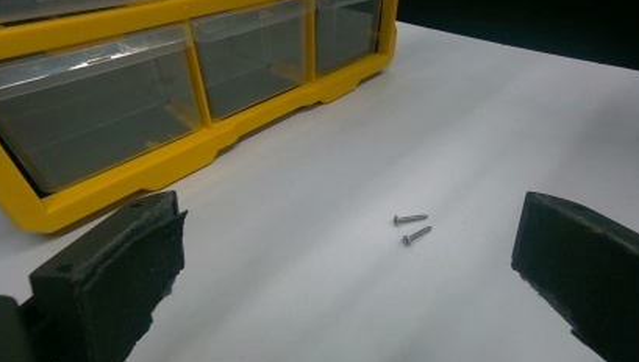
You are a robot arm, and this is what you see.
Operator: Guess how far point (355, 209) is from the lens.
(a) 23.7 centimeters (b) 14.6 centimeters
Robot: a
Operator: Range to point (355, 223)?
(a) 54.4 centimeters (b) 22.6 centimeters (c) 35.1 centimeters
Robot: b
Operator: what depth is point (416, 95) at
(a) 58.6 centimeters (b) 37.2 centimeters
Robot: b
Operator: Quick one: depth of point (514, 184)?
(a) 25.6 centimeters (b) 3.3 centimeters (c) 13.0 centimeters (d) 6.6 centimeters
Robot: a
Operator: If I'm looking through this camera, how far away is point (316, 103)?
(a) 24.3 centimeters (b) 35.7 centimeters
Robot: b
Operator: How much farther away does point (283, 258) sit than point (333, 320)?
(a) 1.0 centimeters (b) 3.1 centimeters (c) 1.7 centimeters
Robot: b
